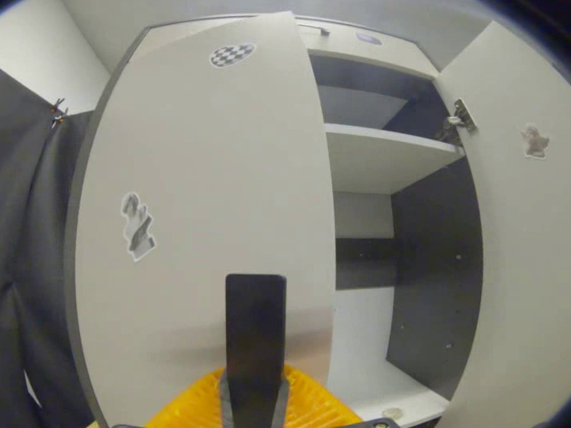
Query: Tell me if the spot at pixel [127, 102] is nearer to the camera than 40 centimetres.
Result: yes
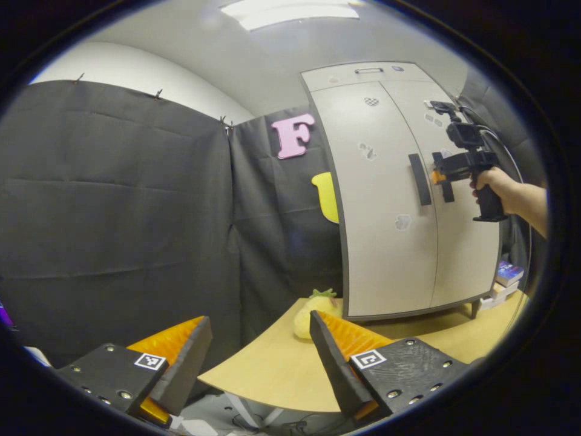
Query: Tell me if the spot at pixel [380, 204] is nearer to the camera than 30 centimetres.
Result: no
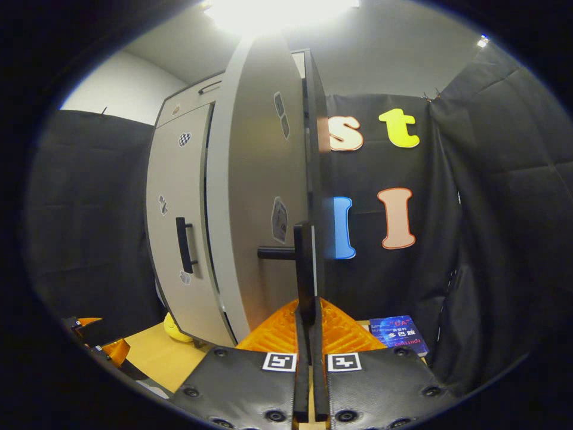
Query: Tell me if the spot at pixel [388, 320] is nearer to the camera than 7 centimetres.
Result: no
